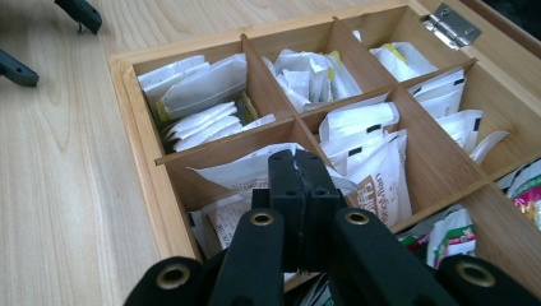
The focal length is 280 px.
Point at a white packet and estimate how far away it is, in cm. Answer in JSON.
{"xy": [192, 96], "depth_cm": 16.7}
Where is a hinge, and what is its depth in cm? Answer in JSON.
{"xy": [444, 22], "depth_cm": 20.5}
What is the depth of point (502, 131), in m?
0.18
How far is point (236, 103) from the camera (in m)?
0.18
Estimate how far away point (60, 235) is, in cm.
17.3
